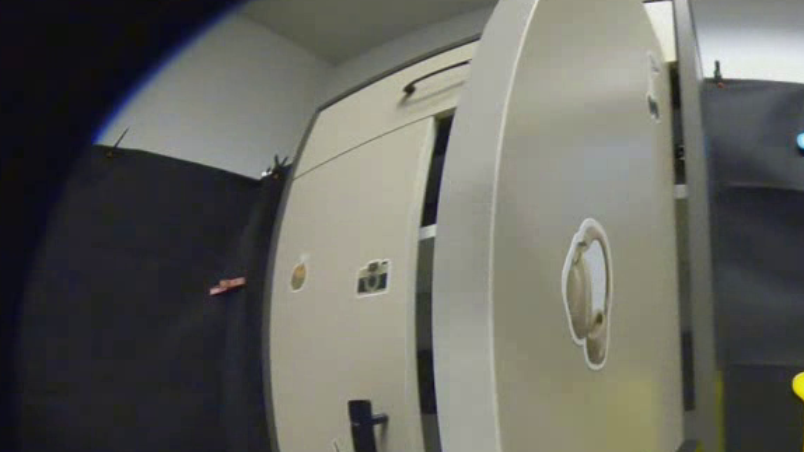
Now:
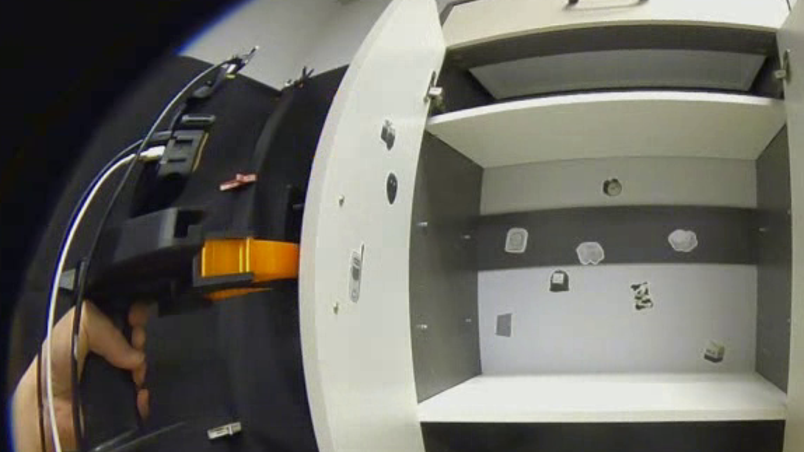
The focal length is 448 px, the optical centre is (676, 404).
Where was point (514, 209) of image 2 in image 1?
hidden
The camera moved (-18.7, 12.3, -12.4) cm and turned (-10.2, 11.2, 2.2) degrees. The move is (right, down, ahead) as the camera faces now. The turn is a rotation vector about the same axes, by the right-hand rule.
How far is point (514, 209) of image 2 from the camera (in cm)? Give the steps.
In image 1: hidden, so can't triangulate
Depth by eye: about 63.2 cm
